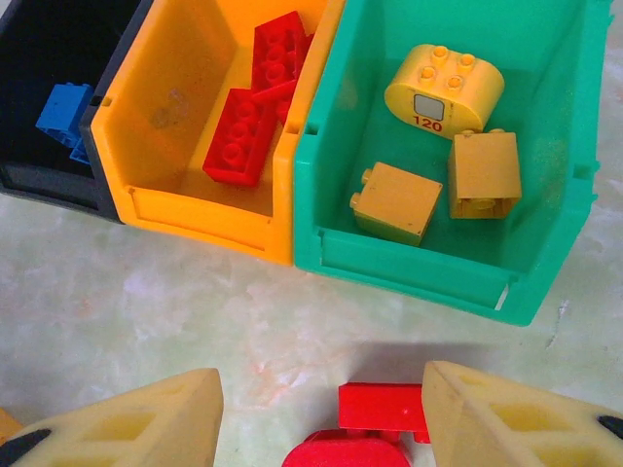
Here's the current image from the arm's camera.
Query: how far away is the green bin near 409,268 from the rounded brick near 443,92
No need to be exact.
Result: approximately 10 cm
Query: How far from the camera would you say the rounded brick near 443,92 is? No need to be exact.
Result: approximately 21 cm
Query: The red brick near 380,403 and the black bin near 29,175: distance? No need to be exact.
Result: approximately 27 cm
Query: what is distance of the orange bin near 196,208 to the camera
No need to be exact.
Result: approximately 22 cm
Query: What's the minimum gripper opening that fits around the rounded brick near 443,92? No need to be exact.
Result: approximately 6 cm
